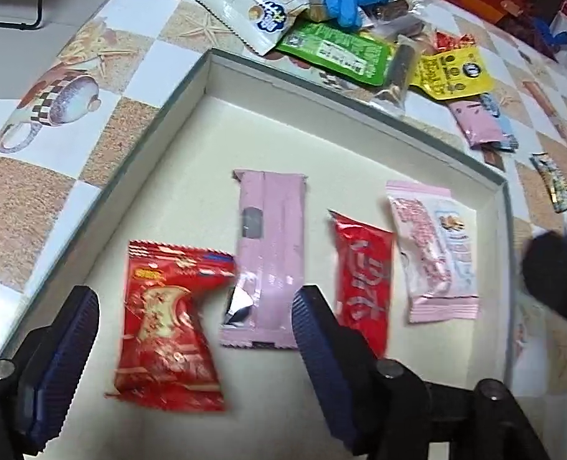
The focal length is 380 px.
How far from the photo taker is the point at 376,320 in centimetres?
15.9

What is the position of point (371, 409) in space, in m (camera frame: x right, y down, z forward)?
(0.020, 0.038, 0.074)

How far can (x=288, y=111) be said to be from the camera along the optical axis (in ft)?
0.73

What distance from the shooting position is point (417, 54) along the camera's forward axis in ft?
0.95

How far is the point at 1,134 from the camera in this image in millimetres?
173

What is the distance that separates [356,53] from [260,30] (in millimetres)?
81

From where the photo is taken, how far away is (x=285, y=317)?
0.16m

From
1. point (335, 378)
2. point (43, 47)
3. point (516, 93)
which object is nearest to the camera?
point (335, 378)

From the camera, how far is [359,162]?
0.758 feet

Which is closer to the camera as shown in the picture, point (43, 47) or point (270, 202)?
point (270, 202)

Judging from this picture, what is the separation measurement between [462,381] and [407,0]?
39.8 cm

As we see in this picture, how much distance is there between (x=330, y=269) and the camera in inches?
7.44

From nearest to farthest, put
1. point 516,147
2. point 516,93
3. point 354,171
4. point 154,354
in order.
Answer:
point 154,354 < point 354,171 < point 516,147 < point 516,93

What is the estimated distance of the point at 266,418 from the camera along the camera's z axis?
146mm

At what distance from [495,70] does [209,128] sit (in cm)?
36.0

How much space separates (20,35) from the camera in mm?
939

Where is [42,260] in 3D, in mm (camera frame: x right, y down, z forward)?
(-106, 16, 145)

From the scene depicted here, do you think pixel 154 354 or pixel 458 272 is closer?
pixel 154 354

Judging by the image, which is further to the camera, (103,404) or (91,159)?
(91,159)

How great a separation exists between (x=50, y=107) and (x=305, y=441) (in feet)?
0.72

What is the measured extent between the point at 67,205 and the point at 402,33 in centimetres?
33.1

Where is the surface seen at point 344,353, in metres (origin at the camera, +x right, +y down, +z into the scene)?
(0.016, 0.030, 0.089)

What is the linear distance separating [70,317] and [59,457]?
0.259 ft
